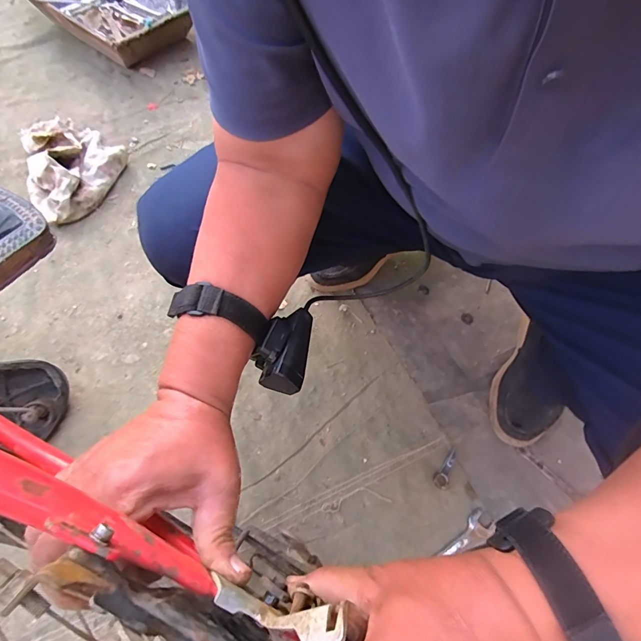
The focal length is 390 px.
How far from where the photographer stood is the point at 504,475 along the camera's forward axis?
57.2 cm

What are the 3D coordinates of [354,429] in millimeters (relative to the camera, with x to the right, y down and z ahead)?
(53, 171, 602)

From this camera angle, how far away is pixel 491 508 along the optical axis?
0.552 metres

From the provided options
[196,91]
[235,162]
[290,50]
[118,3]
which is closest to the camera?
[290,50]

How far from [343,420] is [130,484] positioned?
0.416m

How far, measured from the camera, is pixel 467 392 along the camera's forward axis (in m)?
0.628

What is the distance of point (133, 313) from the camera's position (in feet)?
2.209

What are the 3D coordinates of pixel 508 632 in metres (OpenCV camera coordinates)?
(0.088, 0.146, 0.180)

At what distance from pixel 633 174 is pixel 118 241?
0.784 metres

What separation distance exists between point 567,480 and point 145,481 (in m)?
0.609

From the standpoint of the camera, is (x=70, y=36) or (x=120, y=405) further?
(x=70, y=36)

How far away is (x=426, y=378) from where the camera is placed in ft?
2.090

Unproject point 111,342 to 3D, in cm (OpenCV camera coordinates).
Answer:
(-34.7, 3.6, 63.8)

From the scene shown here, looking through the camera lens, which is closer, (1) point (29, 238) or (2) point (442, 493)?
(1) point (29, 238)

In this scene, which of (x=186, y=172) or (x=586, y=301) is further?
(x=186, y=172)

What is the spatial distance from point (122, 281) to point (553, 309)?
2.224 feet

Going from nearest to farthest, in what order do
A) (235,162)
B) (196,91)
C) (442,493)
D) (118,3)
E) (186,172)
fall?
(235,162)
(186,172)
(442,493)
(196,91)
(118,3)

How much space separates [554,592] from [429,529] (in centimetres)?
39.6

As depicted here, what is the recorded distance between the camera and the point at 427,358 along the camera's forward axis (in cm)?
65.6

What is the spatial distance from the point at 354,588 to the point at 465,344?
20.73 inches

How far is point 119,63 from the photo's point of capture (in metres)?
0.981

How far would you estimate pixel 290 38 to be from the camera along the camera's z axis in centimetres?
20.6

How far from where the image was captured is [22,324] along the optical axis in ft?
2.157
